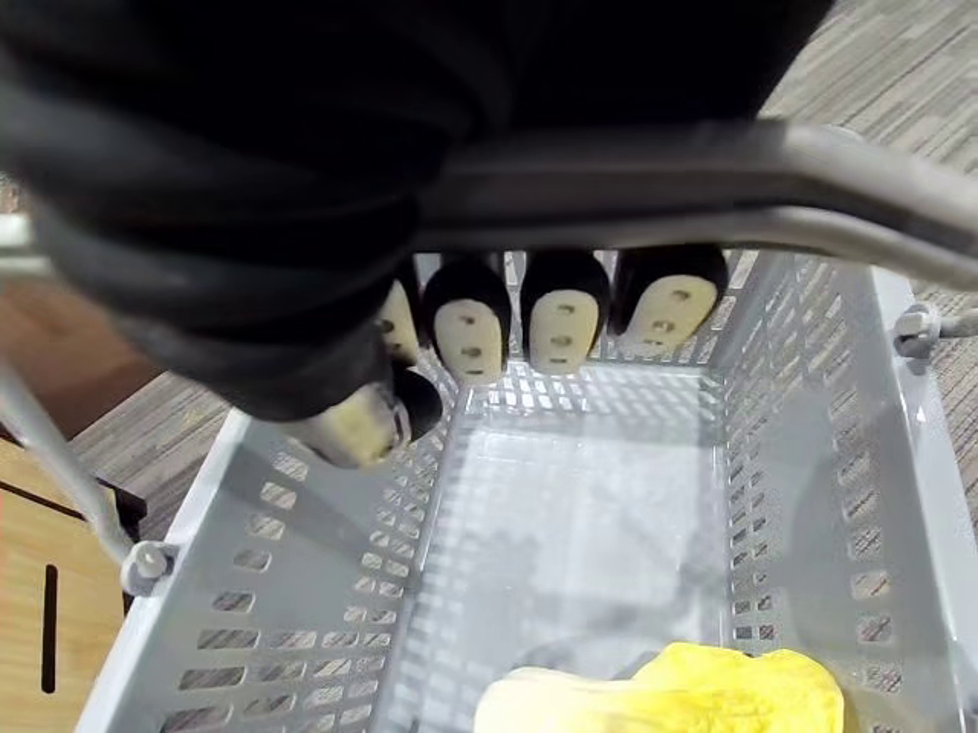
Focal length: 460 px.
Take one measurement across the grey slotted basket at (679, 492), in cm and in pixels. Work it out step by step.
Real size ≈ 25.1 cm
Opposite edges: (191, 492), (961, 492)
Apparent size = 961 − 191 = 770 px
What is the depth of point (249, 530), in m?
0.19
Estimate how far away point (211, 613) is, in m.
0.17
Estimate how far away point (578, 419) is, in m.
0.38
